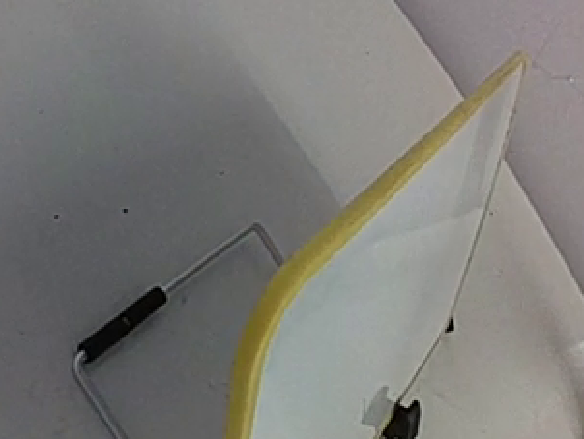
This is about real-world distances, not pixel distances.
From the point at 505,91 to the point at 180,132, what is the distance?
0.652 feet

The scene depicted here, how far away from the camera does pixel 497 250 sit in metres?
0.624

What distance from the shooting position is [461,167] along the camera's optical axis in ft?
0.905

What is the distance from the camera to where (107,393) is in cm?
29.8

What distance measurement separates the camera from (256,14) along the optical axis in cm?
52.1

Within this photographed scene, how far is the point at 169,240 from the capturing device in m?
0.363

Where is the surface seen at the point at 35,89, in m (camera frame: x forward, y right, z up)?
(0.344, -0.142, 0.074)

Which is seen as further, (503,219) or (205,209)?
(503,219)

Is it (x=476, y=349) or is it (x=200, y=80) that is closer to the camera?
(x=200, y=80)

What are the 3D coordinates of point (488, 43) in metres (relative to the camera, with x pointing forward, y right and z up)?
(0.724, 0.230, 0.202)

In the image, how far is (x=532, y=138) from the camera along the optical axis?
73.7 cm

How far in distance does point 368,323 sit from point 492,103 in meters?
0.127

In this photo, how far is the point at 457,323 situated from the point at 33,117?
36.0 cm

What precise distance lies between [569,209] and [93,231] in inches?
23.71

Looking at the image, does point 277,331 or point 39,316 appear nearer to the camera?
point 277,331

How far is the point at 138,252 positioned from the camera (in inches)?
13.60

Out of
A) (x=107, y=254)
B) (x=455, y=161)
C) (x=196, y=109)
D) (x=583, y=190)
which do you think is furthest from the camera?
(x=583, y=190)

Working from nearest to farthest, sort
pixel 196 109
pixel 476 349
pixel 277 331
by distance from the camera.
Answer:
pixel 277 331, pixel 196 109, pixel 476 349

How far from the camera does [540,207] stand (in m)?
0.765

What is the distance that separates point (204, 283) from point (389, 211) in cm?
19.5

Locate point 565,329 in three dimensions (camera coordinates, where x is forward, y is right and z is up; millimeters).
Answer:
(664, 297, -115)

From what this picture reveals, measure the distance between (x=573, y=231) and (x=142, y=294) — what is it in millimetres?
597

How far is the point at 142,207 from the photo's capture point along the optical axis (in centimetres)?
36.1
